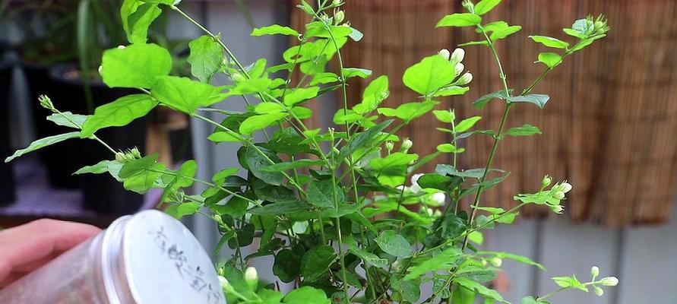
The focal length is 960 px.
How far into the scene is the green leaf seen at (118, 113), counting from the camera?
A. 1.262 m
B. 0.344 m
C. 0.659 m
C
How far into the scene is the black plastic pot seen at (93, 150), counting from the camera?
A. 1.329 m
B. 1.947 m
A
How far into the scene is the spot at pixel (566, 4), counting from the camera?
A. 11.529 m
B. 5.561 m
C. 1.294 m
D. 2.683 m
C
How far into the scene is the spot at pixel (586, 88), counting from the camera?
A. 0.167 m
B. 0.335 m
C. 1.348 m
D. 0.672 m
C
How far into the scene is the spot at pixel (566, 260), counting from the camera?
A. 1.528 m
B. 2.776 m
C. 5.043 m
A
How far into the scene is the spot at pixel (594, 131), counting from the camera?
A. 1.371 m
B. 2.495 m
A
